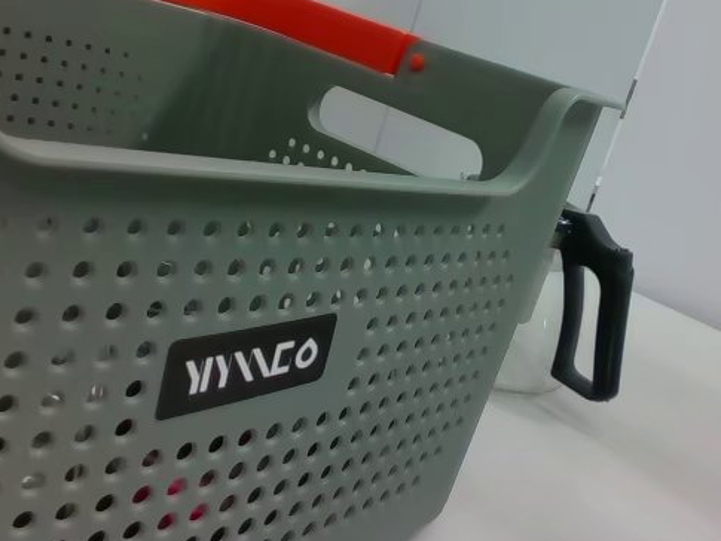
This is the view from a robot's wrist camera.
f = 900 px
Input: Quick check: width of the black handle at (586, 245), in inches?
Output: 1.5
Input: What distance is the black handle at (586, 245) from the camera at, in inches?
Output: 21.2
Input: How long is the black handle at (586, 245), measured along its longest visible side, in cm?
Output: 10.8
